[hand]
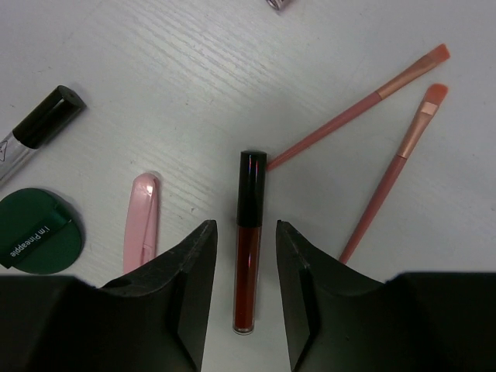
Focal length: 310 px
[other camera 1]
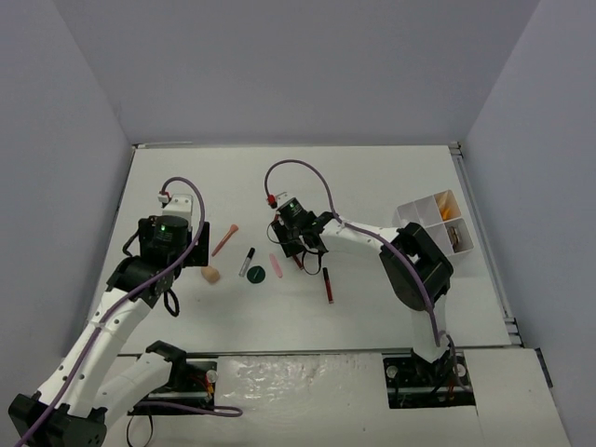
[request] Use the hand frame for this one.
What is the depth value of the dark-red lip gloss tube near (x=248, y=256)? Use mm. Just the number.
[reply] 162
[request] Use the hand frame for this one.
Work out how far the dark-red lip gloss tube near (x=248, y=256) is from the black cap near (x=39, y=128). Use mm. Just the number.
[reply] 123
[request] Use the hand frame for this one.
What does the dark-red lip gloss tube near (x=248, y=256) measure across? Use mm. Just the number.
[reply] 12
